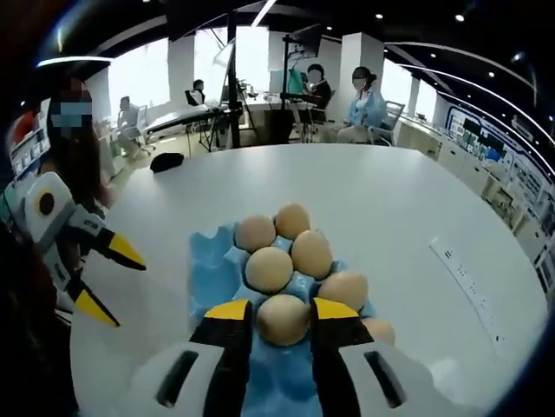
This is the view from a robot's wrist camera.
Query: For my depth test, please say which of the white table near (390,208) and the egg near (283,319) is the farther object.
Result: white table
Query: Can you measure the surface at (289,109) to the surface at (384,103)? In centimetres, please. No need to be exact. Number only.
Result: 103
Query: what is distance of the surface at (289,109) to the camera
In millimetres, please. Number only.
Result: 1730
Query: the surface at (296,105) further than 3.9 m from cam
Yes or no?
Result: no
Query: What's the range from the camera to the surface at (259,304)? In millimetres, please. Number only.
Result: 131
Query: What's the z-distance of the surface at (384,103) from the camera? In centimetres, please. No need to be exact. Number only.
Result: 140
